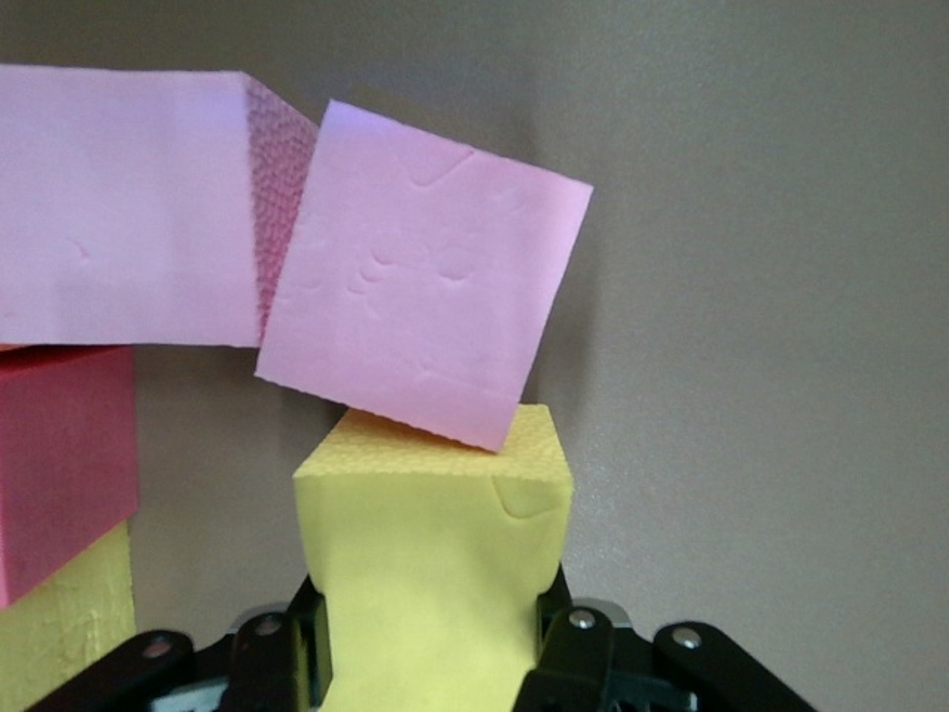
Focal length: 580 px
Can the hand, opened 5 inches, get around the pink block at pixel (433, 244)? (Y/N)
Y.
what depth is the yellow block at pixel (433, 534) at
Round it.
It's 5 inches away.
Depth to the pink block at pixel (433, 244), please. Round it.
About 5 inches.
